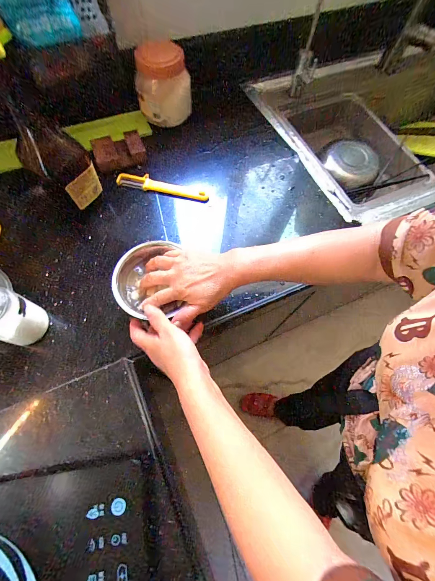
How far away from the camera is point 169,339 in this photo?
314mm

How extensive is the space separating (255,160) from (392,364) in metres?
0.470

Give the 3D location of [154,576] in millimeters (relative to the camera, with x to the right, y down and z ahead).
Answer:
(-75, 341, 314)

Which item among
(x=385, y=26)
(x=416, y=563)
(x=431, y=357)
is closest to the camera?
(x=416, y=563)

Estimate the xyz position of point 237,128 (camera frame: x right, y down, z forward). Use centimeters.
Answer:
(4.8, -38.3, 62.2)

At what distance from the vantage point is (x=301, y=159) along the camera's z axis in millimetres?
571

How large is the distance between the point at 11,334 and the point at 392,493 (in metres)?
0.453

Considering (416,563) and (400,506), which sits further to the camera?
(400,506)

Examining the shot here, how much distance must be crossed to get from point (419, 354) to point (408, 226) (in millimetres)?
142

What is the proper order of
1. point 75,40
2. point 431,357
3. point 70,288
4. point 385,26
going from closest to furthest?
point 431,357 → point 70,288 → point 75,40 → point 385,26

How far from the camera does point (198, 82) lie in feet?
1.902

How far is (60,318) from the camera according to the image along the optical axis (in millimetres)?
425

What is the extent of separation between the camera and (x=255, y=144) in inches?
22.58

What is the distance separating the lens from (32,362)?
0.397 metres

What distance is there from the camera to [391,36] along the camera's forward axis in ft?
2.282

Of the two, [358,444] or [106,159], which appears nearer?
[358,444]

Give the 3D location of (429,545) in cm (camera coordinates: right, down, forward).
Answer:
(13.1, 15.8, 16.3)

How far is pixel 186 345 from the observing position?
1.027ft

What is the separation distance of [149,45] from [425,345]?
669 millimetres

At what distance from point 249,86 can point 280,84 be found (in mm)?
79

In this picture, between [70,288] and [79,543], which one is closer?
[79,543]

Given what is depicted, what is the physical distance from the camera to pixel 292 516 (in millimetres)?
225

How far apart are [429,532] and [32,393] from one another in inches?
17.82
